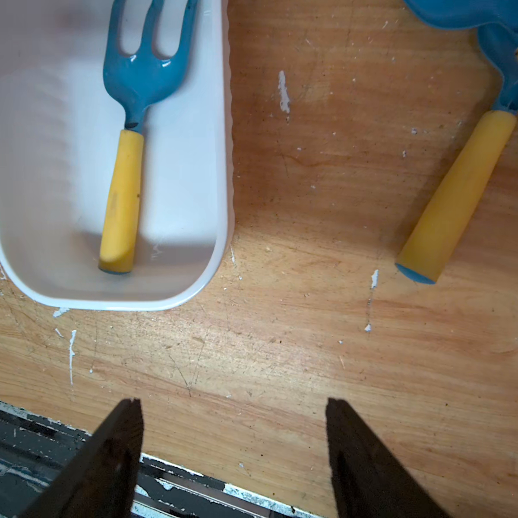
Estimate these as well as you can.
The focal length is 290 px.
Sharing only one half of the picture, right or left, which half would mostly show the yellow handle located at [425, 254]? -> Right.
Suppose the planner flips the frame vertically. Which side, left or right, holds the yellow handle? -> Right.
